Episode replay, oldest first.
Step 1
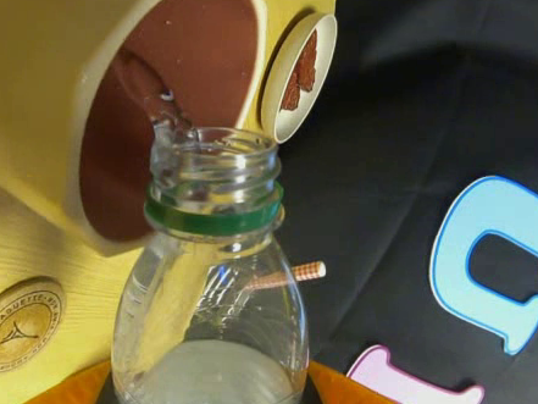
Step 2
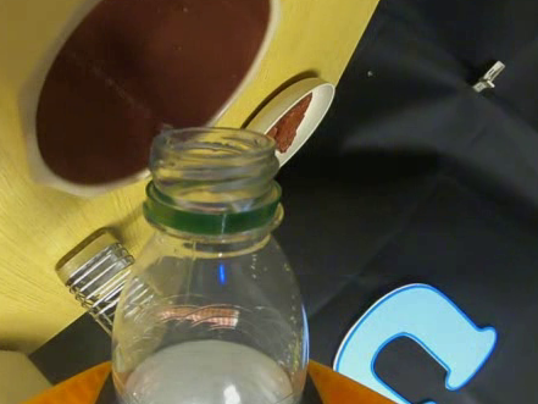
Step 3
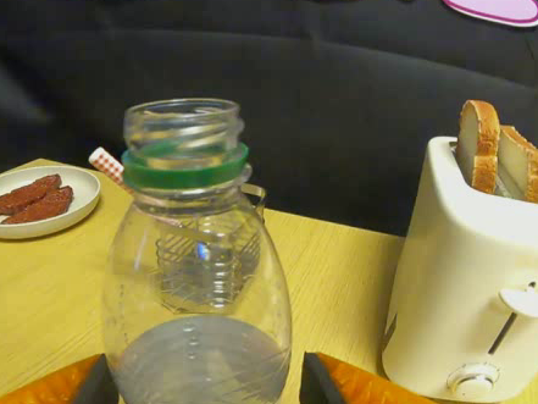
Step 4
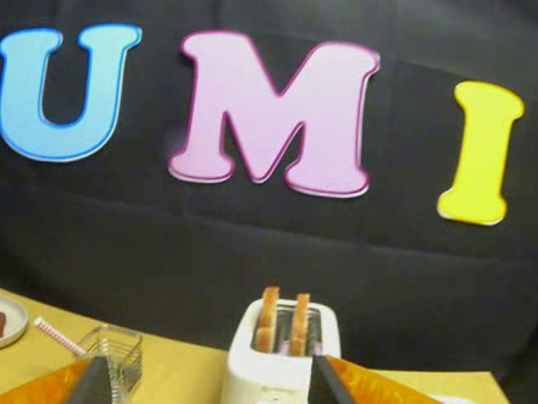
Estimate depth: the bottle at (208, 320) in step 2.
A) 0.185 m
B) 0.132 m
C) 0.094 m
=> C
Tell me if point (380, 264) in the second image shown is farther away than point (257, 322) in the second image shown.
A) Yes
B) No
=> A
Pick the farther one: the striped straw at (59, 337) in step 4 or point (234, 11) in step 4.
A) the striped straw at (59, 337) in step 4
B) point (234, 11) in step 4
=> B
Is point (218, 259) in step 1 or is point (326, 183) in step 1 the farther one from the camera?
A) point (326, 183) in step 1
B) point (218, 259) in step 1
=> A
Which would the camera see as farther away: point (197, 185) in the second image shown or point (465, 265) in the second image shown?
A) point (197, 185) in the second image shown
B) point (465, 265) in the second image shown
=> B
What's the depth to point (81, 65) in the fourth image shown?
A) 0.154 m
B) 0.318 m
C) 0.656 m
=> C
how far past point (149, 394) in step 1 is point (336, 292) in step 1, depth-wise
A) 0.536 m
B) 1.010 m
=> A
